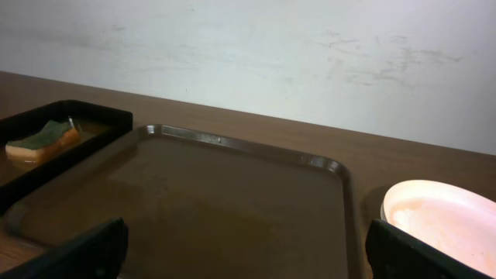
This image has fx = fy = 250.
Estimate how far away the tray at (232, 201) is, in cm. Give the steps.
Real size ≈ 44.6 cm
Opposite edges: (18, 201), (353, 201)
Apparent size = 353 - 18 = 335 px
Distance from the camera = focal length · real size / apparent size = 250 · 44.6 / 335 = 33.3 cm
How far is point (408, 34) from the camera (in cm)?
49.1
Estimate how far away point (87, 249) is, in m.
0.072
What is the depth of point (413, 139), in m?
0.572
